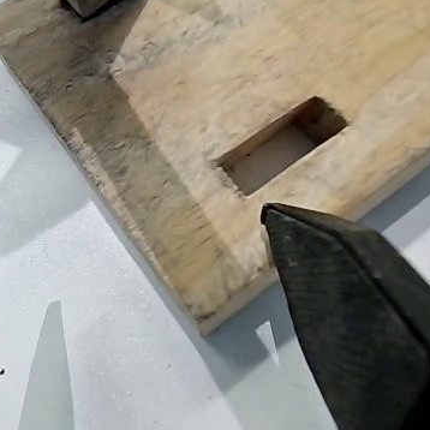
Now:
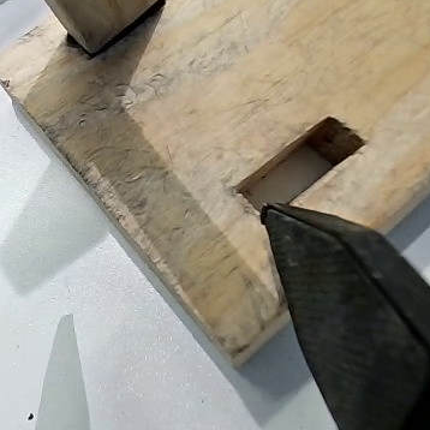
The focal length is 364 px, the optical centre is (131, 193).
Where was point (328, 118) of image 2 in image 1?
[315, 97]
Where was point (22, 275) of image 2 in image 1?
[1, 236]
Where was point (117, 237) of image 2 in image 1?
[95, 201]
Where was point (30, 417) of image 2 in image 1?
[2, 372]
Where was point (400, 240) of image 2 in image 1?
[378, 224]
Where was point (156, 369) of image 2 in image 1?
[127, 333]
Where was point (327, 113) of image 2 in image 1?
[314, 92]
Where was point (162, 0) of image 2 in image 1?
out of view
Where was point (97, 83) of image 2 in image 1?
[88, 48]
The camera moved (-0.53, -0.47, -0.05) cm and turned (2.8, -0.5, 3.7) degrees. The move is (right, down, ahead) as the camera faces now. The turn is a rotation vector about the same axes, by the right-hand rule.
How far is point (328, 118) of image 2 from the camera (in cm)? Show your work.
Match in image 1: (315, 97)
Lens distortion: small
With the camera's turn undone = (315, 97) rotated by (-2.8, 0.5, -3.7) degrees = (311, 104)
Shift in x = 311 − 328 = -17 px
Pixels from centre = 311 − 131 = 180 px
Depth = (focal length × move right − pixels from centre × move ahead) / shift = (364 × (-0.53) − 180 × (-0.05)) / (-17) = (-192.92 − (-9)) / (-17) = -183.92 / (-17) = 10.8 cm
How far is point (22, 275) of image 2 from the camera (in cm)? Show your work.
Match in image 1: (1, 236)
Lens distortion: small
With the camera's turn undone = (1, 236) rotated by (-2.8, 0.5, -3.7) degrees = (7, 262)
Shift in x = 7 − 22 = -15 px
Pixels from centre = 7 − 131 = -124 px
Depth = (focal length × move right − pixels from centre × move ahead) / shift = (364 × (-0.53) − (-124) × (-0.05)) / (-15) = (-192.92 − 6.2) / (-15) = -199.12 / (-15) = 13.3 cm
